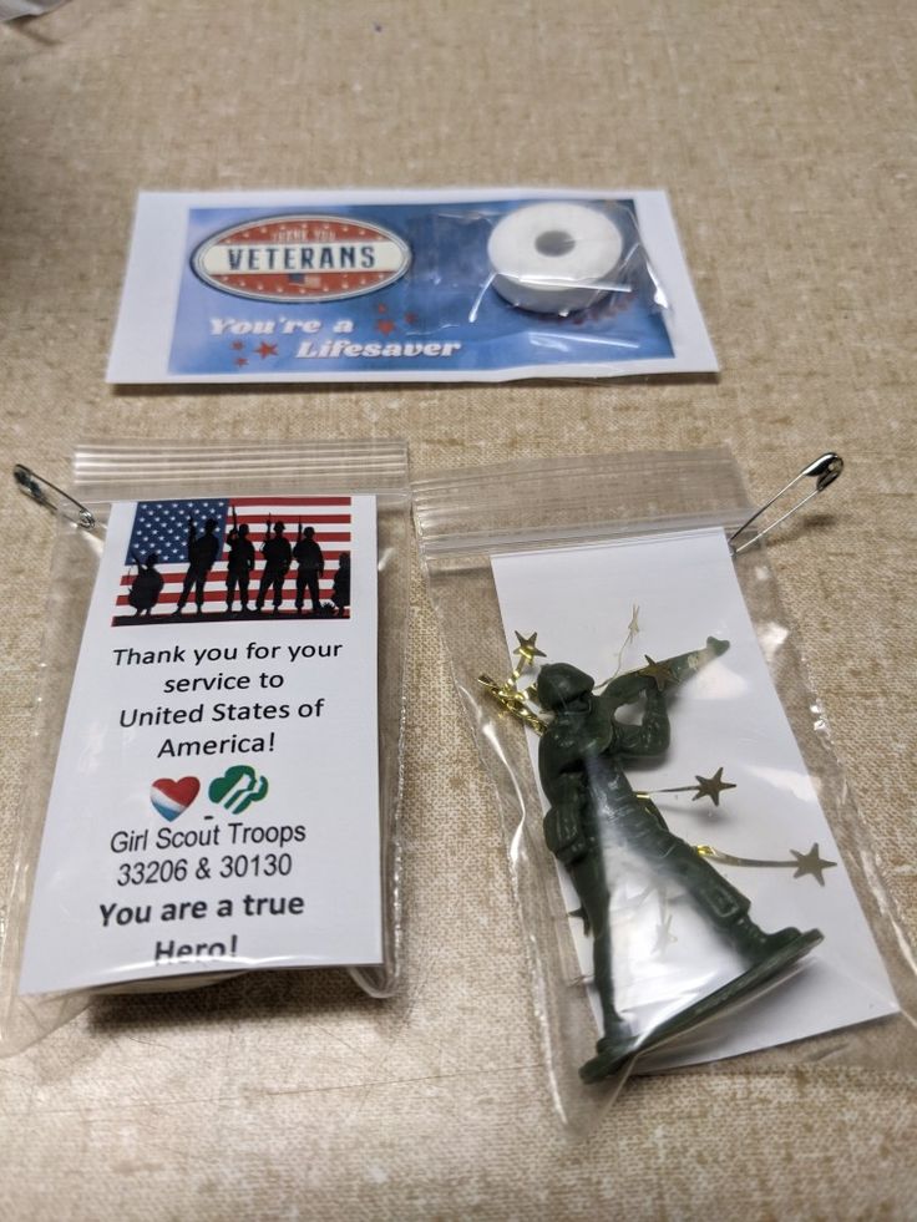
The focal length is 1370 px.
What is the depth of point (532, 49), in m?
0.255
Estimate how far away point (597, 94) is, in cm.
24.8
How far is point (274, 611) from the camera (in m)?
0.177
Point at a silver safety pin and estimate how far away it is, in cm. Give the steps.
Position in the image: (811, 472)
Endpoints: (729, 549), (840, 456)
Apparent span = sqrt((840 - 729)**2 + (549 - 456)**2) = 145 px
Actual span ~ 2.0 cm
Depth = focal length * actual span / apparent span = 1370 * 2.0 / 145 = 18.9 cm
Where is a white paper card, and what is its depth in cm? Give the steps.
Position in the image: (702, 746)
Endpoints: (612, 544), (795, 1038)
Apparent span = sqrt((795 - 612)**2 + (1038 - 544)**2) = 527 px
Actual span ~ 6.5 cm
Depth = focal length * actual span / apparent span = 1370 * 6.5 / 527 = 16.9 cm
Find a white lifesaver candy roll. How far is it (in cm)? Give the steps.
Position in the image: (555, 257)
Endpoints: (491, 264), (623, 248)
Apparent span = sqrt((623 - 491)**2 + (264 - 248)**2) = 133 px
Actual span ~ 2.1 cm
Depth = focal length * actual span / apparent span = 1370 * 2.1 / 133 = 21.6 cm
